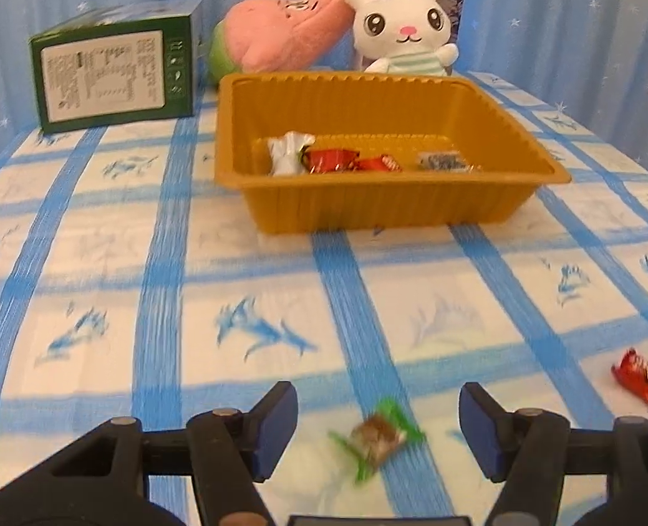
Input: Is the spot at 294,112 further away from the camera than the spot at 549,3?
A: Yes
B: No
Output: B
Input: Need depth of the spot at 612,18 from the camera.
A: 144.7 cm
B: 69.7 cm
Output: B
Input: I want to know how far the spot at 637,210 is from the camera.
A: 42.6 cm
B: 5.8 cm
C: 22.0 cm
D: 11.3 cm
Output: A
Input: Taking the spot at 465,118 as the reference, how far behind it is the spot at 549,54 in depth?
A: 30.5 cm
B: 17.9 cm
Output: A
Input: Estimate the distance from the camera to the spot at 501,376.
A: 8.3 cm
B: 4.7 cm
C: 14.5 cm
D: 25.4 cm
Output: D
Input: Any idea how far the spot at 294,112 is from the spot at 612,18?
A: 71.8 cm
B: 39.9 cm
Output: A
